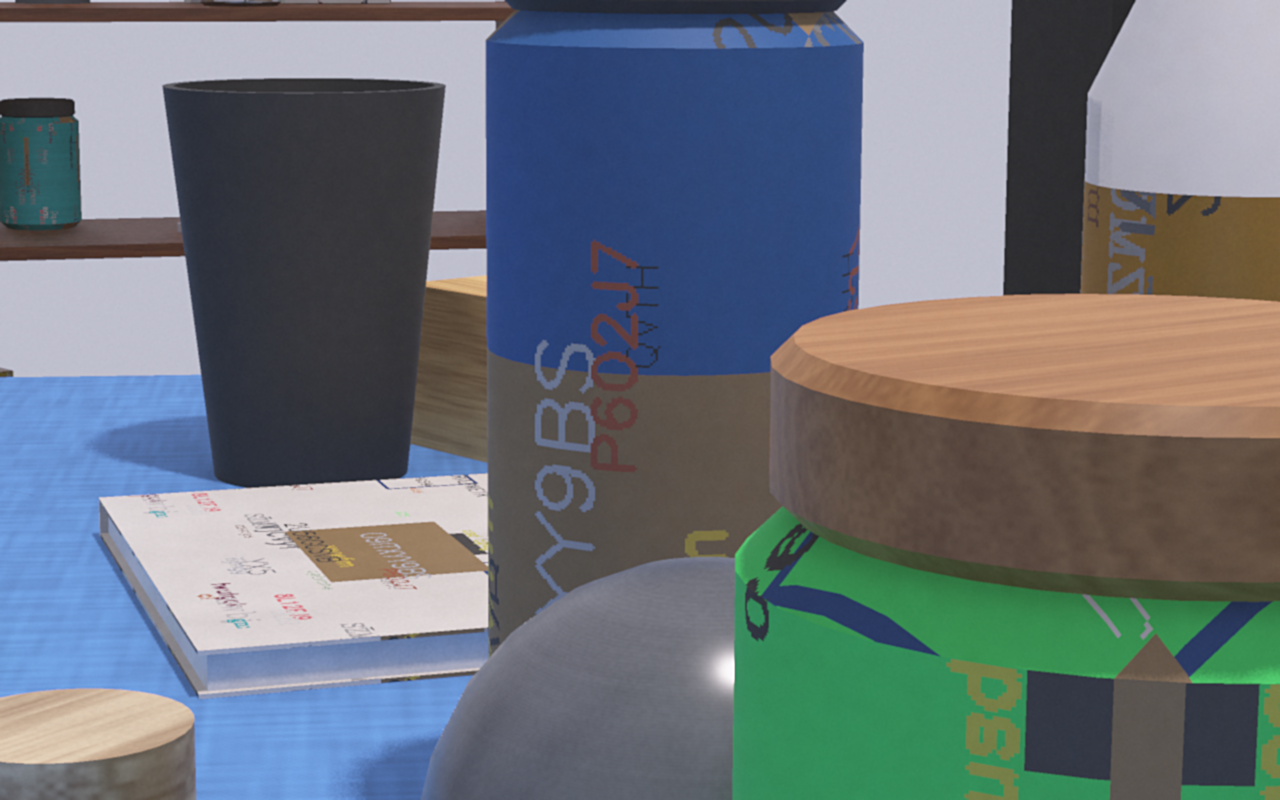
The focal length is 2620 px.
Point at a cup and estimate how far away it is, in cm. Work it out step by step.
Position in the image: (307, 268)
Edges: (189, 283), (425, 283)
Apparent size = 425 - 189 = 236 px
Real size ~ 6.4 cm
Depth = focal length * real size / apparent size = 2620 * 6.4 / 236 = 71.1 cm
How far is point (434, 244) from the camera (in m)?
2.400
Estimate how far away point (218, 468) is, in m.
0.723
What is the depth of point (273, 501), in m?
0.651
